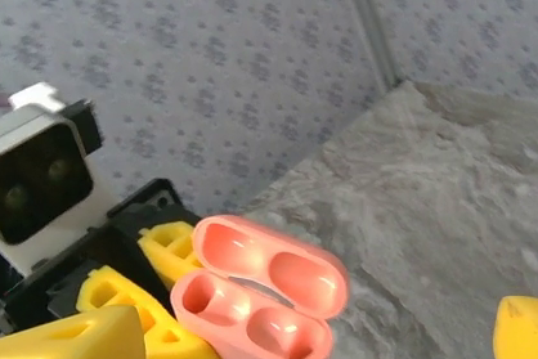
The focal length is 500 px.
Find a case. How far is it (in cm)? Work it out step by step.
Position in the image: (258, 319)
Edges: (184, 276), (331, 331)
Span in the image = √((331 - 184)² + (331 - 276)²) = 157 px
Real span ≈ 5.7 cm
Depth = focal length · real span / span in the image = 500 · 5.7 / 157 = 18.2 cm
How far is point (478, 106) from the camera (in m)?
0.802
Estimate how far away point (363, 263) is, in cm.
61.6
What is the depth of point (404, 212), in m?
0.662
